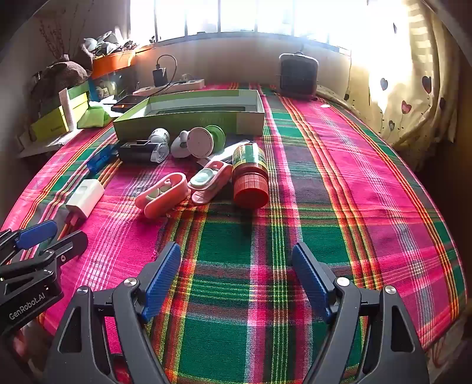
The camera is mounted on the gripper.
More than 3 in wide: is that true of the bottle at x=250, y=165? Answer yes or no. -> No
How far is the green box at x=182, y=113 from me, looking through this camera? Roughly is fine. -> 9 in
